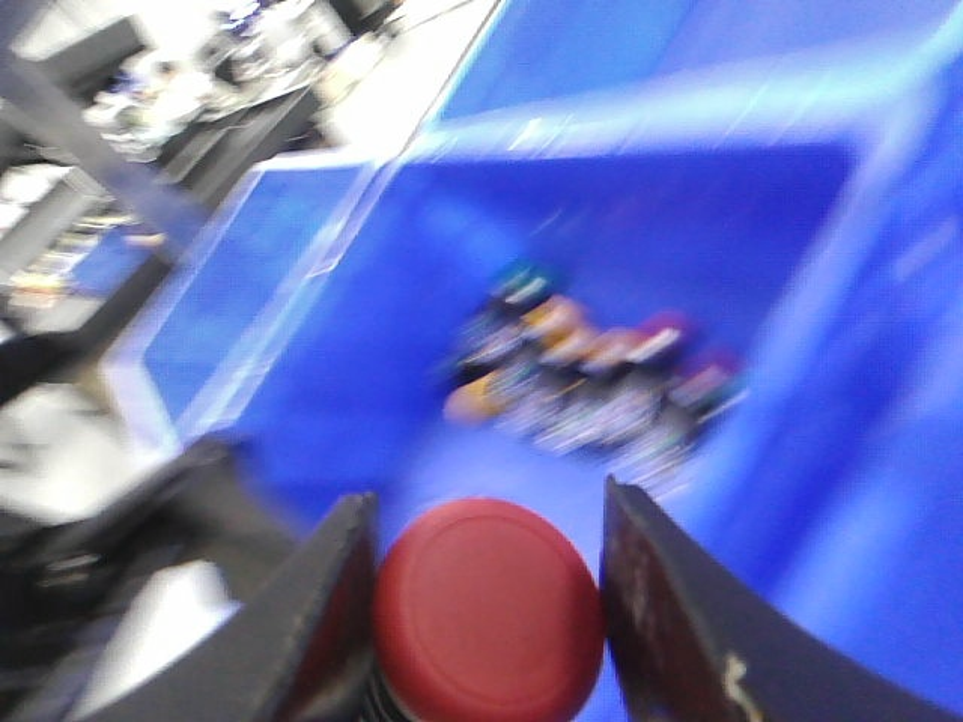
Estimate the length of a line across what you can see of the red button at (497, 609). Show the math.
Physical size ~ 3.4 cm
Edges: (372, 609), (601, 609)
Apparent size = 601 - 372 = 229 px
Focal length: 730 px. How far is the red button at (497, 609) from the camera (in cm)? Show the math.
Distance from the camera = focal length * physical size / apparent size = 730 * 3.4 / 229 = 10.8 cm
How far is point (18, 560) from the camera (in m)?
0.18
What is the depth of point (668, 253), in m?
0.45
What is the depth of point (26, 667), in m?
0.19
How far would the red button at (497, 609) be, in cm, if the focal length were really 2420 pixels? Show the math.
Distance from the camera = focal length * physical size / apparent size = 2420 * 3.4 / 229 = 35.9 cm
